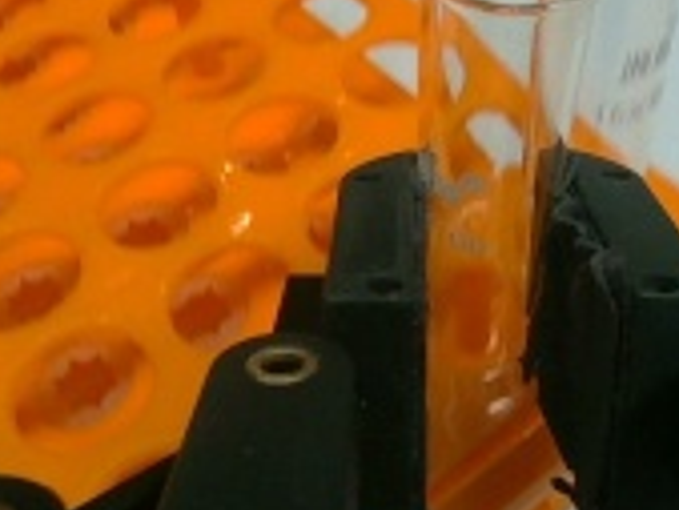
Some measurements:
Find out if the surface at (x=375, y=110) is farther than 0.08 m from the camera yes
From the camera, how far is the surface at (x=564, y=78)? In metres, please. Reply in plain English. The camera is separated from the surface at (x=564, y=78) by 0.070 m.
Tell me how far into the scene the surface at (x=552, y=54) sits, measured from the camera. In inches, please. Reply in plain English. The distance from the camera to the surface at (x=552, y=54) is 2.6 in.
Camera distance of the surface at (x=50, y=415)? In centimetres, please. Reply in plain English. The surface at (x=50, y=415) has a depth from the camera of 11.8 cm.
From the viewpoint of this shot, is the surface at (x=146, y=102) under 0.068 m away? no
